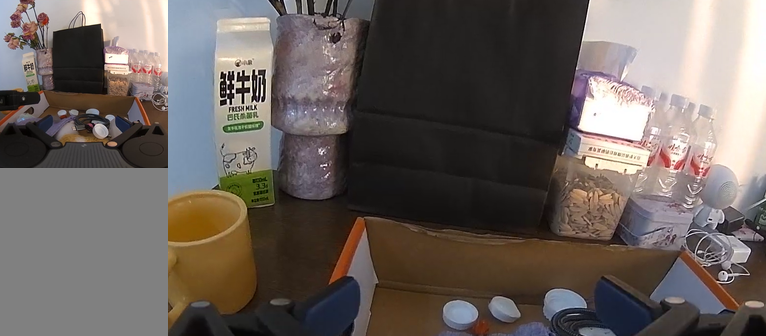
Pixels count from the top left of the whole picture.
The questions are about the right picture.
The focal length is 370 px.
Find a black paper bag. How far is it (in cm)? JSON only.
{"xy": [470, 96], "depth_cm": 43.2}
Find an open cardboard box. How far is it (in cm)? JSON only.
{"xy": [520, 254], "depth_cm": 33.0}
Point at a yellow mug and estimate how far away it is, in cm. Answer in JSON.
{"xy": [199, 249], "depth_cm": 20.8}
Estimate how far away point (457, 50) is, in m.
0.412
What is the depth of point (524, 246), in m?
0.328
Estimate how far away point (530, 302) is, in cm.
34.5
